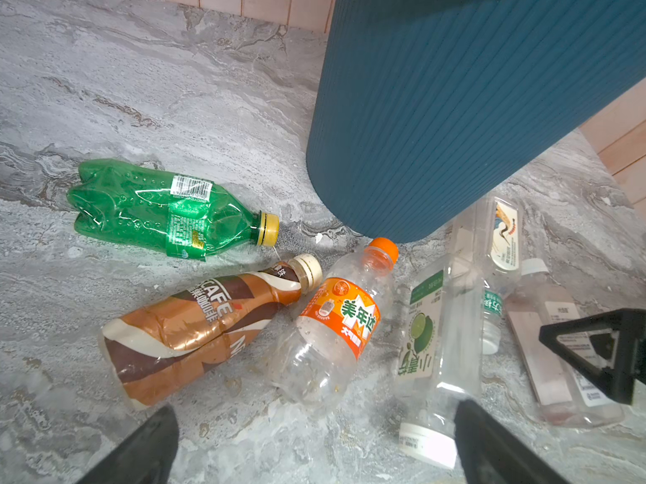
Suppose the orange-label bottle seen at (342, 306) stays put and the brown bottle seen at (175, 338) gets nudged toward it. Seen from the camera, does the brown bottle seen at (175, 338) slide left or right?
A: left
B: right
B
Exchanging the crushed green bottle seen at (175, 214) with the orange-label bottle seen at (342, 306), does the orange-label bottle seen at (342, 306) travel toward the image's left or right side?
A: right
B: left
B
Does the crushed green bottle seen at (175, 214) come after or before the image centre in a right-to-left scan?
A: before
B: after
B
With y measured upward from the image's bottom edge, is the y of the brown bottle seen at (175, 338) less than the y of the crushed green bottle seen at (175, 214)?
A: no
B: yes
B
